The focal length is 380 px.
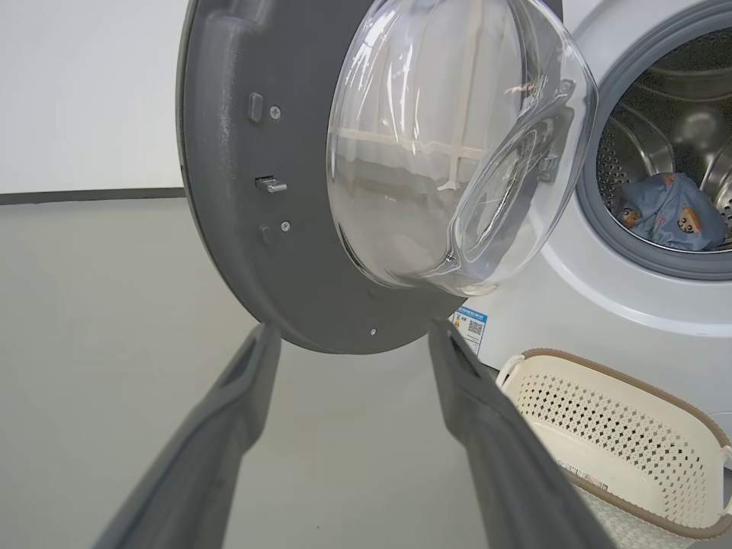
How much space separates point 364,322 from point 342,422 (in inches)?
13.54

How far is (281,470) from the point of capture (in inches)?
22.51

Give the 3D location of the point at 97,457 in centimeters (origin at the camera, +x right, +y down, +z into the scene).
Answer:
(-42.1, 28.8, 57.7)

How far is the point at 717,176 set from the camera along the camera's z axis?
25.42 inches

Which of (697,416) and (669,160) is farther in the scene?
(669,160)

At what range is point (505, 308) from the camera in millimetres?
660

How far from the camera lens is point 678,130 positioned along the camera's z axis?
658 millimetres

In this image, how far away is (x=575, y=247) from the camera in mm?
562

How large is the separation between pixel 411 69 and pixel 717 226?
62.6 cm

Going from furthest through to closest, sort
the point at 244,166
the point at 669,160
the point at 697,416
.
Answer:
1. the point at 669,160
2. the point at 697,416
3. the point at 244,166

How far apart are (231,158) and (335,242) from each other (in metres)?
0.108

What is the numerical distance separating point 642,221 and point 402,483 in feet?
1.877

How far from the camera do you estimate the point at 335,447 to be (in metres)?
0.607

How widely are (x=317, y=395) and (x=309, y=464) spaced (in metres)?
0.133

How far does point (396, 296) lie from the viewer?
0.390m

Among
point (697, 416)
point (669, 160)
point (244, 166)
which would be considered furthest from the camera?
point (669, 160)

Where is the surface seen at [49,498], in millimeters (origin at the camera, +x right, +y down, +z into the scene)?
(-454, 321, 518)

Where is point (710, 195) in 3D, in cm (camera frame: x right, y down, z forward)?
(62.5, -14.3, 65.8)

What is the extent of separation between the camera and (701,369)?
1.695ft

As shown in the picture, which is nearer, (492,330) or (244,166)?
(244,166)

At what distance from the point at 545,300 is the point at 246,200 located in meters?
0.531

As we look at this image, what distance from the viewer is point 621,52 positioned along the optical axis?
426 millimetres
